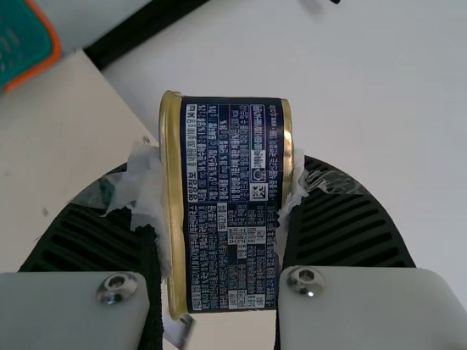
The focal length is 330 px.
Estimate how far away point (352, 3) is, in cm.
46.0
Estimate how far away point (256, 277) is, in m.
0.119
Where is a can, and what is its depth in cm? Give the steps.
Pixel: (232, 205)
Endpoints: (224, 97), (235, 310)
Apparent size = sqrt((235 - 224)^2 + (310 - 97)^2) = 213 px
Real size ≈ 7.7 cm
Depth = focal length * real size / apparent size = 330 * 7.7 / 213 = 11.9 cm
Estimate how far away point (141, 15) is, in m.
0.464
